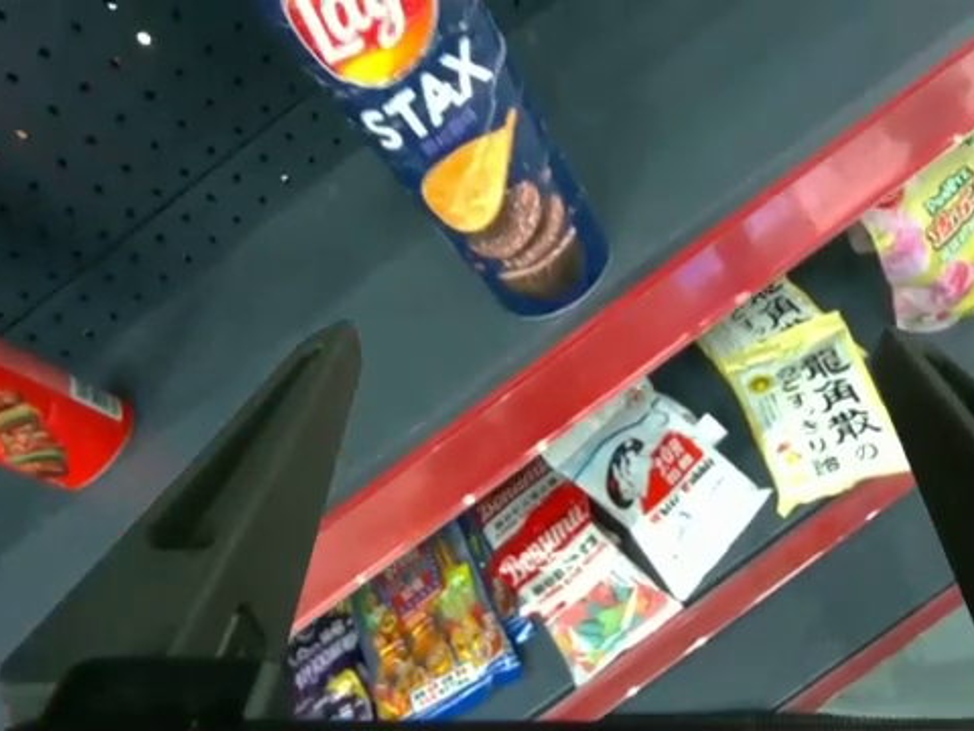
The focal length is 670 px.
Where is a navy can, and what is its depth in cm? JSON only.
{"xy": [412, 63], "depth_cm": 22.3}
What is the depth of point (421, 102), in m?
0.233
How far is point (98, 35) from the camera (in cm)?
41.4
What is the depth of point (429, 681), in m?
0.682
